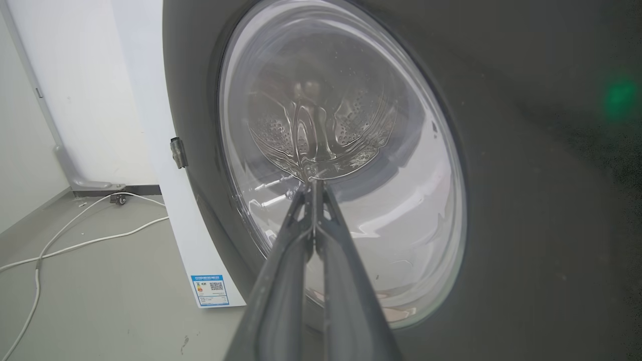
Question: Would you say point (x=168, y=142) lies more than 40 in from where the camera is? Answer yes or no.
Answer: No.

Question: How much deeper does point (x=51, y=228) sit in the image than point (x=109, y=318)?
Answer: 10.9 in.

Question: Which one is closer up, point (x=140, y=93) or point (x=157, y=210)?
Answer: Point (x=140, y=93).

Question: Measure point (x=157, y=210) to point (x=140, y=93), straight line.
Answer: 31.9 in.

